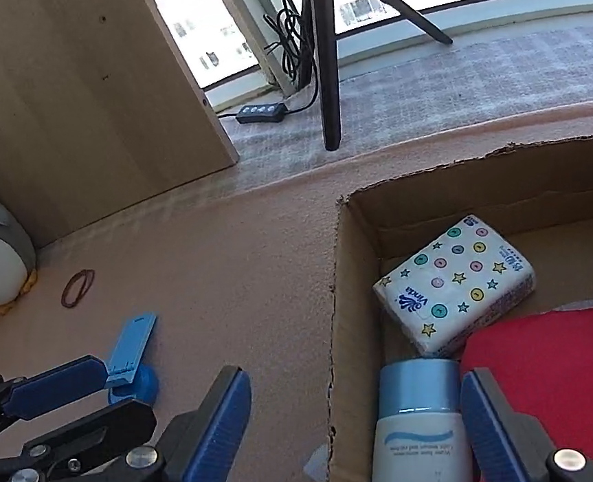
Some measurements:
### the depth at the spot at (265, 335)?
29 cm

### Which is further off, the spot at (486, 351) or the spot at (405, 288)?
the spot at (405, 288)

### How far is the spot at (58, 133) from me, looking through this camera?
44 cm

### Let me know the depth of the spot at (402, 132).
36 cm

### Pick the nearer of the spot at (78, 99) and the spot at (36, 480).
the spot at (36, 480)

